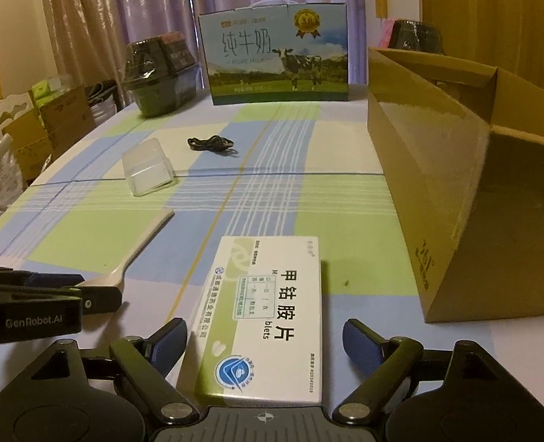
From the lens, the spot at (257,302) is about 167 millimetres away.
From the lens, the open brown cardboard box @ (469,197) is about 118 millimetres away.
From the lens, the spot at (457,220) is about 132 millimetres away.
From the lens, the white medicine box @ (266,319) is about 158 millimetres away.
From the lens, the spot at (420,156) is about 187 millimetres away.
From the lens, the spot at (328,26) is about 457 millimetres away.
